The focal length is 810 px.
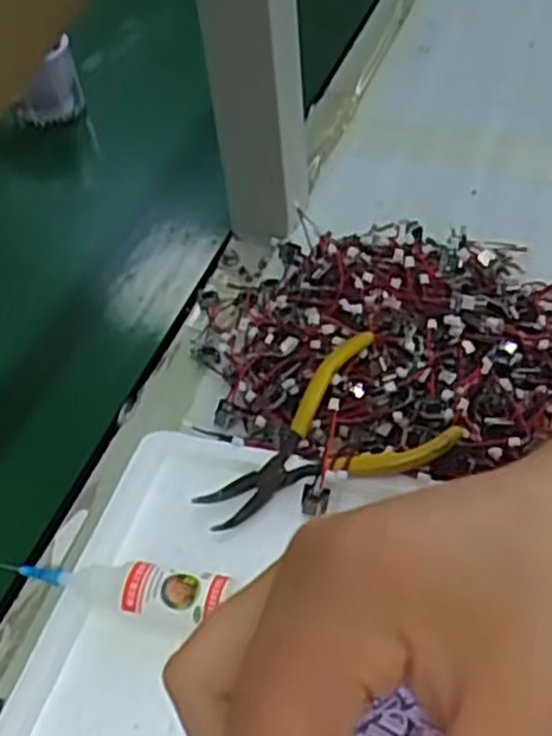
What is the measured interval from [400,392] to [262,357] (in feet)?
0.255

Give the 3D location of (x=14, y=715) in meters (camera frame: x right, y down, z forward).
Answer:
(-0.100, 0.133, 0.304)

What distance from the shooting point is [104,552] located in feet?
1.135

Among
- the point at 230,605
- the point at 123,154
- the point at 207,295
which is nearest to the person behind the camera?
the point at 230,605

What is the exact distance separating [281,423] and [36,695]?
0.166 metres

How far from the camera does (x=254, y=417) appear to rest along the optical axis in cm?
40.9

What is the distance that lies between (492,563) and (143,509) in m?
0.230

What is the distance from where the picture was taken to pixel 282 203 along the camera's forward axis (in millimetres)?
493

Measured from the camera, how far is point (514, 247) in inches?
18.87

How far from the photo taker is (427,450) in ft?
1.159

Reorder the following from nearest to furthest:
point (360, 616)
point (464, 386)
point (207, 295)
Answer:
point (360, 616)
point (464, 386)
point (207, 295)

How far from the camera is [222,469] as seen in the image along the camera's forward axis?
0.372m

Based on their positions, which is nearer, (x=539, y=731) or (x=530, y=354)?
(x=539, y=731)

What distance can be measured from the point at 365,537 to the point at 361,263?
0.915 feet

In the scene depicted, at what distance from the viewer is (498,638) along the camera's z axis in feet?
0.500

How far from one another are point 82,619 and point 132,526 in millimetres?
49

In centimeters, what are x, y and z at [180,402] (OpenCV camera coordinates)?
(-5.0, 1.9, 43.5)

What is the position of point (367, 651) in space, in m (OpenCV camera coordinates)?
(0.017, 0.054, 0.149)

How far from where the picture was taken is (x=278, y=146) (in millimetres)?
474

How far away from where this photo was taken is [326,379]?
384 mm

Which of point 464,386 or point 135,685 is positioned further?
point 464,386

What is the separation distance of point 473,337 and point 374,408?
0.195 feet

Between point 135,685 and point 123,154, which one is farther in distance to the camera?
point 123,154
